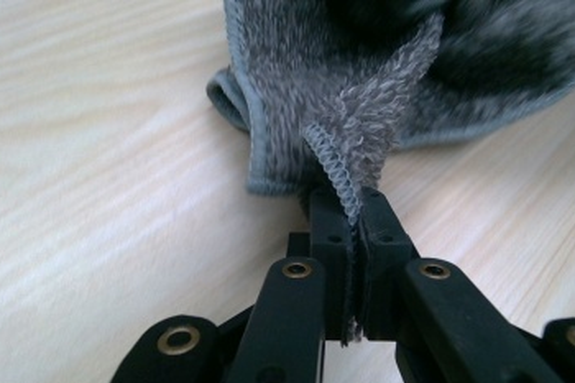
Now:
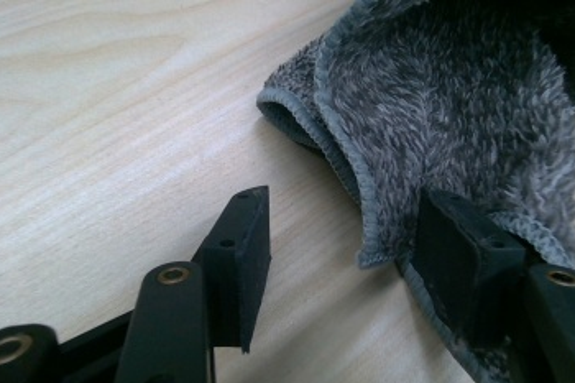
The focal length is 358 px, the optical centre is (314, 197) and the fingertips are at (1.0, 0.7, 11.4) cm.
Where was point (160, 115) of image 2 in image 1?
[135, 176]
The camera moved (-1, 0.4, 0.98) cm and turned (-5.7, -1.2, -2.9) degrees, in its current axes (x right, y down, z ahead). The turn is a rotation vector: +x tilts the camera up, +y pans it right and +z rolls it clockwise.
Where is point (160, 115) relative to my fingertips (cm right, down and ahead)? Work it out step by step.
Match in image 1: (135, 176)
Lens distortion: small
Corrected for the turn = (135, 176) rotated by (5.7, 1.2, 2.9) degrees = (144, 131)
Shift in x = 144 - 160 = -16 px
Pixels from centre = 144 - 314 = -170 px
Depth = (focal length × move right - pixels from centre × move ahead) / shift = (358 × (-1) - (-170) × 0.98) / (-16) = (-358 - (-166.6)) / (-16) = -191.4 / (-16) = 12.0 cm
Right of the camera = (x - centre x) × depth / focal length = (160 - 314) × 12.0 / 358 = -5.2 cm
Down from the camera = (y - centre y) × depth / focal length = (115 - 197) × 12.0 / 358 = -2.7 cm
From the fingertips = (right, down, depth) - fingertips = (-5.2, -2.7, 12.0) - (1.0, 0.7, 11.4) = (-6.2, -3.4, 0.6) cm
Between the fingers? no
